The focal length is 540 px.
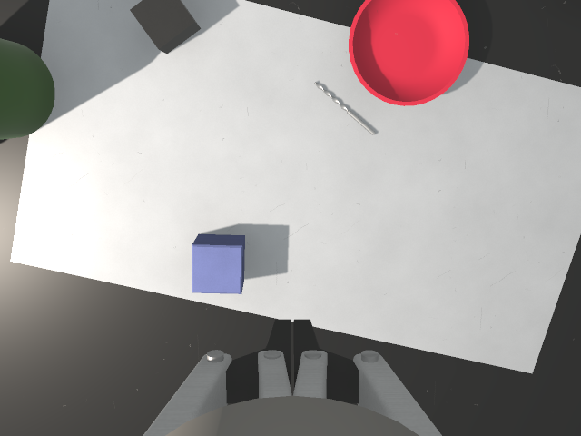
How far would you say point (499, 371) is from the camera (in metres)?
0.455

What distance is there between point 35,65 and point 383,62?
0.246 m

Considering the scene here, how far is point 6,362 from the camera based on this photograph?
0.439m

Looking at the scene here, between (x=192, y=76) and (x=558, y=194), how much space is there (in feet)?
0.972

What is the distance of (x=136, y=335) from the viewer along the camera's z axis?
0.438 metres

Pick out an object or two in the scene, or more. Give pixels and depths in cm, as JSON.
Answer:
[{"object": "bowl", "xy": [408, 48], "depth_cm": 39.8}, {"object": "cube", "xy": [218, 263], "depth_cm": 39.1}]

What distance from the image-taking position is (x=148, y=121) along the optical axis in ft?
1.332

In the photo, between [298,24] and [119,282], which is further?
[119,282]

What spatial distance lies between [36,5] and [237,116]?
0.161 meters

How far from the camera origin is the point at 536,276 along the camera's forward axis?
0.439 m

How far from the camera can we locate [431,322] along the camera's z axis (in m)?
0.444

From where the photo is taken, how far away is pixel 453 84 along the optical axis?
40.8cm

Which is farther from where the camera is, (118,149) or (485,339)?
(485,339)

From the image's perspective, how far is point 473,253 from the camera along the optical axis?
434 millimetres

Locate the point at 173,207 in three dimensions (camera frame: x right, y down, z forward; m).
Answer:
(-0.090, -0.008, 0.419)

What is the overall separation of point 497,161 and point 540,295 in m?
0.118

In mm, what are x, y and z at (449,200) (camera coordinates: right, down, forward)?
(124, -14, 425)
